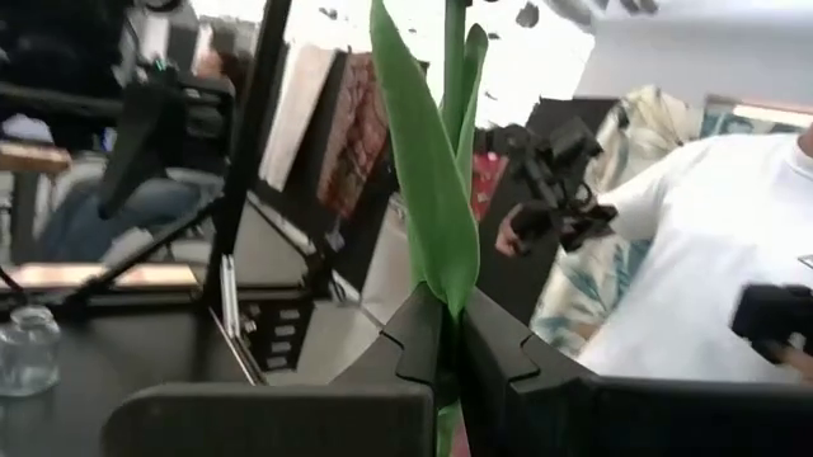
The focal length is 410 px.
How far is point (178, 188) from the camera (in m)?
1.892
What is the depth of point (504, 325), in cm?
7.8
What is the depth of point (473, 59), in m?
0.110
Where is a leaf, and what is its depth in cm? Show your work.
Position in the image: (445, 243)
Opposite edges: (395, 163), (452, 152)
Span in pixels = sqrt((452 - 395)^2 + (163 - 152)^2) = 58 px
Physical span: about 1.3 cm
Depth = focal length * physical span / span in pixels = 410 * 1.3 / 58 = 9.2 cm
